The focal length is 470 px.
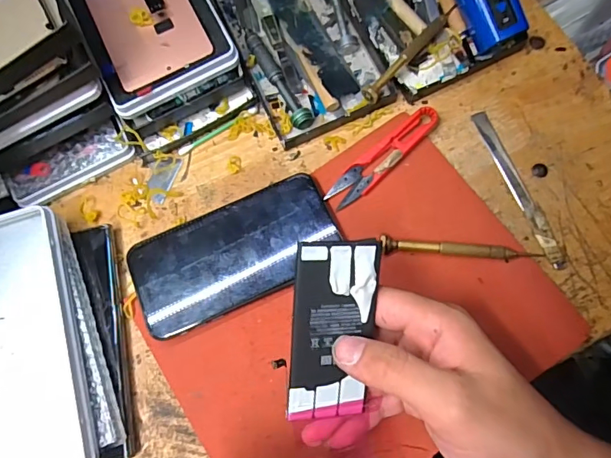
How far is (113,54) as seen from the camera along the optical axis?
0.347m

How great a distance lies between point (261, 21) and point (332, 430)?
311mm

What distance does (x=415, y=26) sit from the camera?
366 mm

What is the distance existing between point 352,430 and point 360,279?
9.2 centimetres

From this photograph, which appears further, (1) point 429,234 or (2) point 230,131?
(2) point 230,131

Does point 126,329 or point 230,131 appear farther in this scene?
point 230,131

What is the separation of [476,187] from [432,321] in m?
0.146

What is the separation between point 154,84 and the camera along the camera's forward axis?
33.8cm

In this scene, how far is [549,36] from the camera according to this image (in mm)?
367

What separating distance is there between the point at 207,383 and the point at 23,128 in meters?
0.216

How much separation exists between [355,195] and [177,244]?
0.134m

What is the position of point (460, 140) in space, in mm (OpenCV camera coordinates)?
(118, -67, 356)

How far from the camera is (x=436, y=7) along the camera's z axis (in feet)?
1.220

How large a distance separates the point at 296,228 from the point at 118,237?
0.140 m

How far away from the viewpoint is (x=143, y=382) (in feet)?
1.091

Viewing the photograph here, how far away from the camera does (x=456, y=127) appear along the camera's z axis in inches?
14.12

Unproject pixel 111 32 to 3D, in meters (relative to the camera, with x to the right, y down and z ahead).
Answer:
(-0.146, -0.147, 0.353)

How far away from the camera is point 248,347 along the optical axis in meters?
0.326

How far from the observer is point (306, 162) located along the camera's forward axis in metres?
0.364

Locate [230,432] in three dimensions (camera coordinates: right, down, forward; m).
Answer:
(-0.050, 0.135, 0.312)
